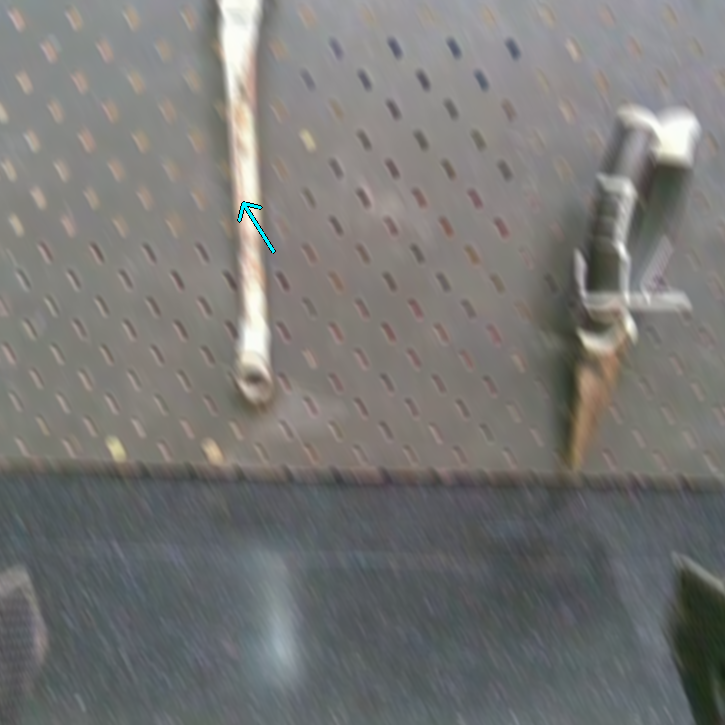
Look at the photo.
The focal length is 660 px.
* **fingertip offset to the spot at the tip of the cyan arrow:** Left: 2.3 inches; up: 0.2 inches; forward: 9.1 inches
